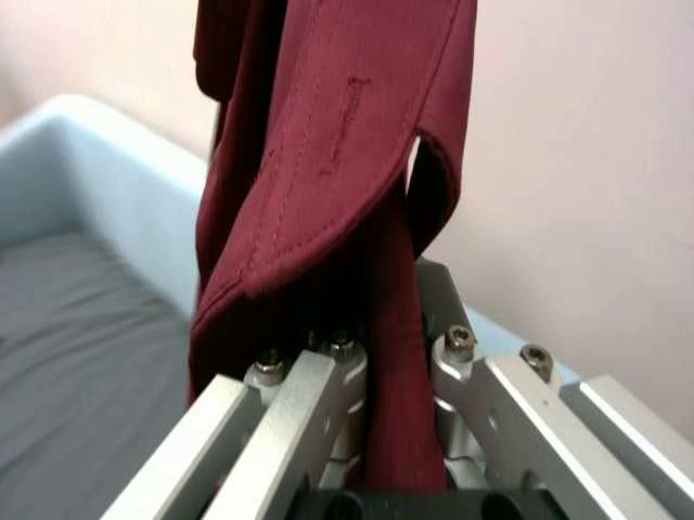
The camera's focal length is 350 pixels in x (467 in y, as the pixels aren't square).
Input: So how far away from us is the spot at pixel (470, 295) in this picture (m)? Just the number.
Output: 0.712
